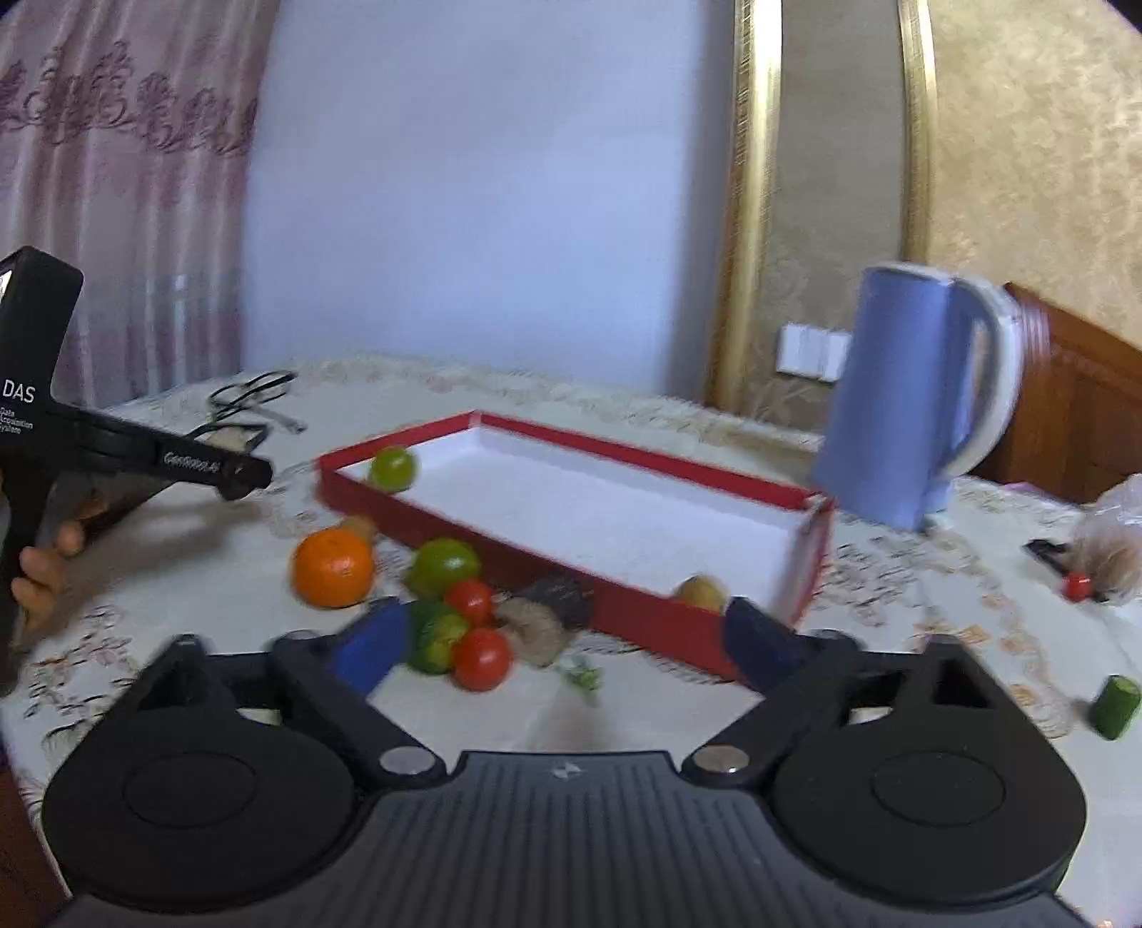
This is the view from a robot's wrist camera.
Q1. Reading the image from its top edge downward, does the red tomato @ (482, 655) come after the green fruit @ (394, 465)? Format: JSON
A1. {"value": "yes"}

Q2. With x increasing rightward, is the step dx from the green fruit @ (394, 465) to the image centre positive? Format: JSON
A2. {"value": "yes"}

Q3. One statement says the green fruit @ (394, 465) is right of the image centre; another says it is left. Which should be accepted, the first or the second? Format: JSON
A3. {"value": "the second"}

